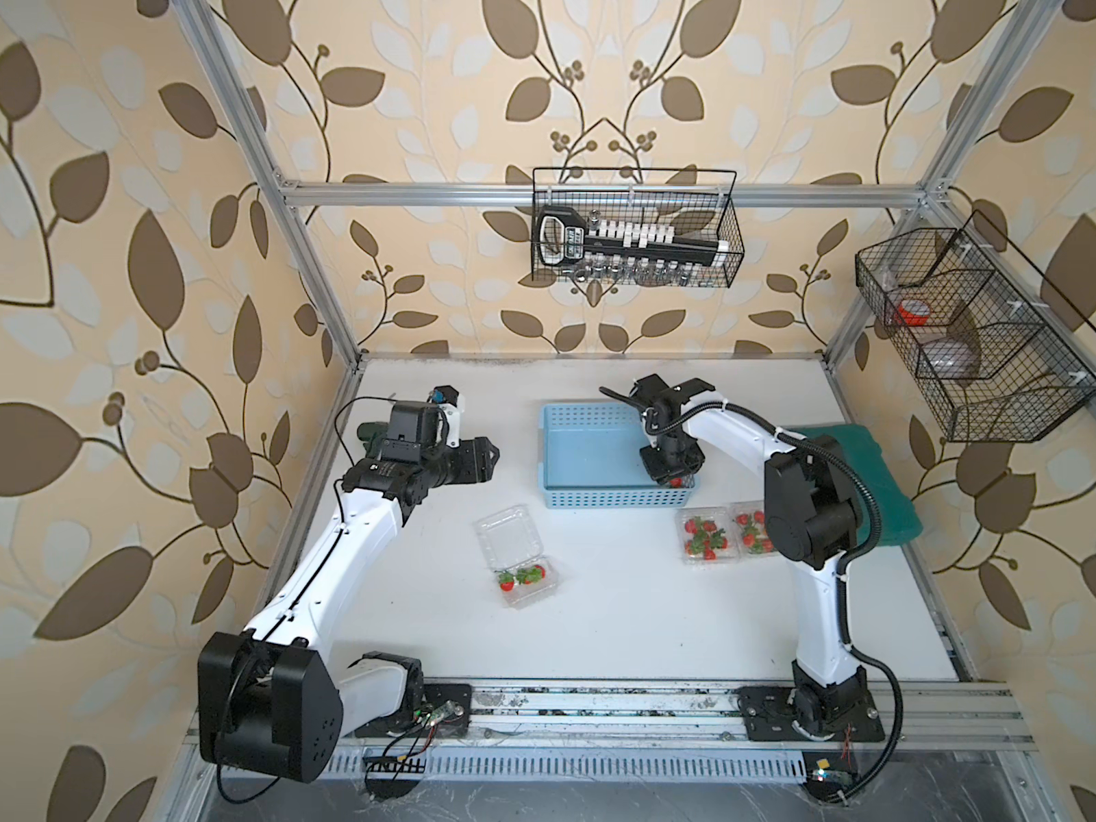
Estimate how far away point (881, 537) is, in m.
0.514
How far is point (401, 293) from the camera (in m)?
1.136
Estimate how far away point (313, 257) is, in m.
1.056
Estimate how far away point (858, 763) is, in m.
0.718
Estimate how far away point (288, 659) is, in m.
0.403
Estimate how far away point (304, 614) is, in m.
0.437
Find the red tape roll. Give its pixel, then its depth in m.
(911, 312), 0.829 m
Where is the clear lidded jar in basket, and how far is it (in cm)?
(935, 359), 73.6 cm
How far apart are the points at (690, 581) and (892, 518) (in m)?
0.385
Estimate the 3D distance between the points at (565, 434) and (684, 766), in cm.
60.5
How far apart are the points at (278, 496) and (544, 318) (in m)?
0.675
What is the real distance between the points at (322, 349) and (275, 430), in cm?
25.6
